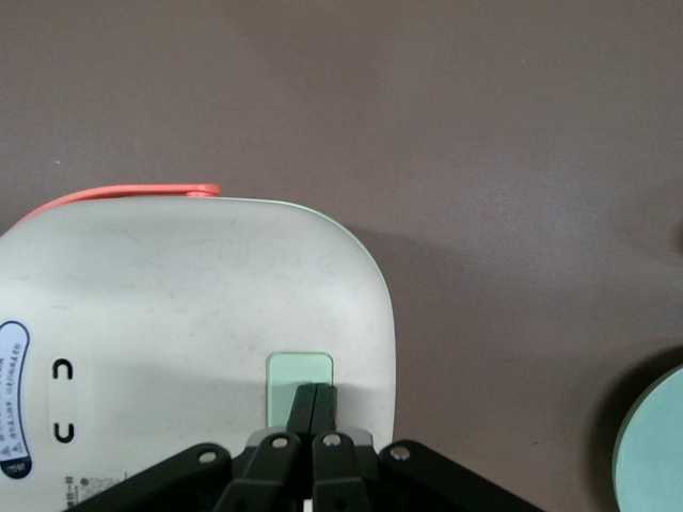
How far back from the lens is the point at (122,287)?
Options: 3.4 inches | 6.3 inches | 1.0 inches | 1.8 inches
6.3 inches

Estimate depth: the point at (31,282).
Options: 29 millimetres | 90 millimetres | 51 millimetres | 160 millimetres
160 millimetres

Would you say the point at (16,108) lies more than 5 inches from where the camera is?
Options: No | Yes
Yes

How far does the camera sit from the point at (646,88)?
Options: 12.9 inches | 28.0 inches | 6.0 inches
12.9 inches

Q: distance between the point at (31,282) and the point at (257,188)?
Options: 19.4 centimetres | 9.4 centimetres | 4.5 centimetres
19.4 centimetres

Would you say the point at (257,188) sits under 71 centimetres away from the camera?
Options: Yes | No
Yes

